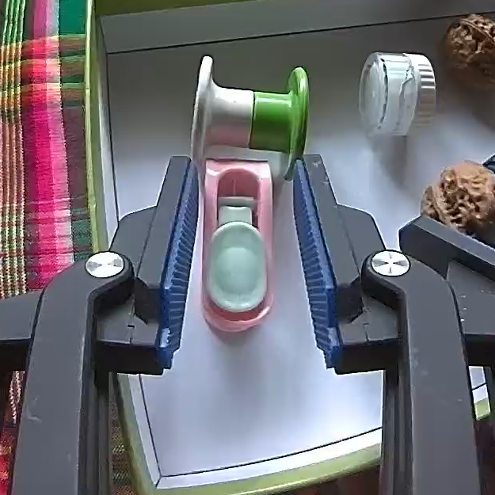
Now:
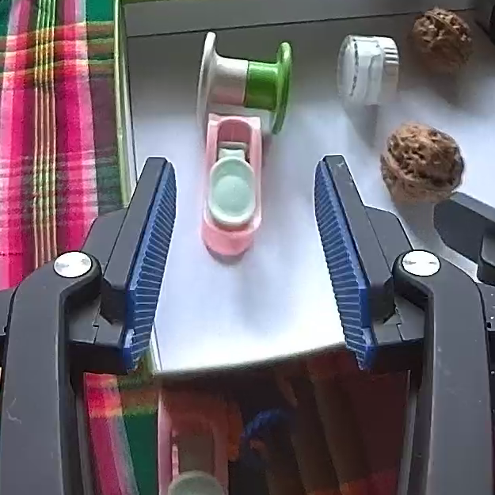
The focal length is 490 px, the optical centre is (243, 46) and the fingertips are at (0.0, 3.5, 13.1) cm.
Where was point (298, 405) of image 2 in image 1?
out of view
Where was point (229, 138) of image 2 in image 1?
[232, 192]
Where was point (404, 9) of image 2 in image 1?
[430, 13]
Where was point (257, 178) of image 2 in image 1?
[267, 244]
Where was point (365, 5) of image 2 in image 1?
[386, 11]
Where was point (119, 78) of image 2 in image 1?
[91, 108]
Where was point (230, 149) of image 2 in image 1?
[234, 206]
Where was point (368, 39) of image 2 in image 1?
[398, 59]
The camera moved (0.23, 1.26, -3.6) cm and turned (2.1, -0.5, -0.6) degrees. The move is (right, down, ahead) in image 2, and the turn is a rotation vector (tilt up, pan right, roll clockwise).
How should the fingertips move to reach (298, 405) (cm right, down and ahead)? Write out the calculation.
Match in image 1: out of view, so can't triangulate
Depth by eye ≈ 11.7 cm
Right of the camera ≈ 1.7 cm
Down from the camera ≈ 10.8 cm
Offset = (right, down, depth) − fingertips = (1.7, 10.8, 11.7) − (0.0, 3.5, 13.1) = (1.7, 7.3, -1.4) cm
Between the fingers? no
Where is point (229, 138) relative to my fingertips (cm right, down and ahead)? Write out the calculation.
Match in image 1: (232, 192)
Lens distortion: small
Without the rotation = (232, 192) rotated by (-2.1, 0.5, 0.6) degrees = (235, 212)
Disparity in y = 212 − 138 = 74 px
Pixels from centre = 212 − 46 = 166 px
Depth = (focal length × move down − pixels from centre × move ahead) / disparity = (490 × 1.26 − 166 × (-3.6)) / 74 = (617.4 − (-597.6)) / 74 = 1215 / 74 = 16.4 cm
Right of the camera = (x − centre x) × depth / focal length = (229 − 243) × 16.4 / 490 = -0.5 cm
Down from the camera = (y − centre y) × depth / focal length = (138 − 46) × 16.4 / 490 = 3.1 cm
Offset = (right, down, depth) − fingertips = (-0.5, 3.1, 16.4) − (0.0, 3.5, 13.1) = (-0.5, -0.4, 3.3) cm
Between the fingers? no
